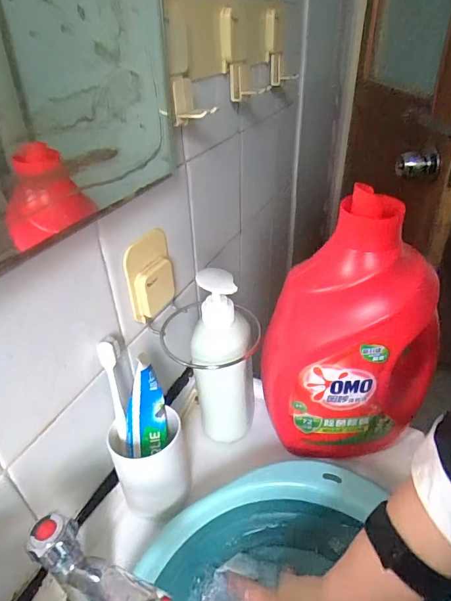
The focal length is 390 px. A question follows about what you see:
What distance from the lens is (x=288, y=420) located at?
43.0 centimetres

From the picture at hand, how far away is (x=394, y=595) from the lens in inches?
10.44

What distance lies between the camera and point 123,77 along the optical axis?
286 millimetres

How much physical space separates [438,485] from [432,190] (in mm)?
747

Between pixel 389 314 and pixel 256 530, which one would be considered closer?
pixel 389 314

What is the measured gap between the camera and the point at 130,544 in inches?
15.73

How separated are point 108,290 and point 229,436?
240mm

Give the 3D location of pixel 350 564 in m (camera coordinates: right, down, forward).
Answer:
(0.093, 0.197, 0.292)

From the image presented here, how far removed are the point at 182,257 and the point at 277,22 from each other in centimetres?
39.4

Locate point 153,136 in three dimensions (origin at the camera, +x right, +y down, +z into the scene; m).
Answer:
(-0.062, -0.140, 0.335)

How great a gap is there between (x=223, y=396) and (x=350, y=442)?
157 millimetres

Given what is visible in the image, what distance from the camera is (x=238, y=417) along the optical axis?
490mm

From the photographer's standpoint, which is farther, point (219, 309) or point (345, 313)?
point (219, 309)

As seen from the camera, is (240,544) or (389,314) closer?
(389,314)

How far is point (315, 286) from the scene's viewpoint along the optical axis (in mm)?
346

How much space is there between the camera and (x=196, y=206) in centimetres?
61.0

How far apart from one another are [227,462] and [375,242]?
32.0 cm

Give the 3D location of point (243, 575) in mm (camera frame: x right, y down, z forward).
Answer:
(18, 274, 391)

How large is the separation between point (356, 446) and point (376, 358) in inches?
5.72

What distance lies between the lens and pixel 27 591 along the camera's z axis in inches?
14.05

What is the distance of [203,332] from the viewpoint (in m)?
0.427

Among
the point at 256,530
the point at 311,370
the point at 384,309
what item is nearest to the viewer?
the point at 384,309

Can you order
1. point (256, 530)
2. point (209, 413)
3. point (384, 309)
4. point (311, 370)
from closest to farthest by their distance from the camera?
1. point (384, 309)
2. point (311, 370)
3. point (256, 530)
4. point (209, 413)
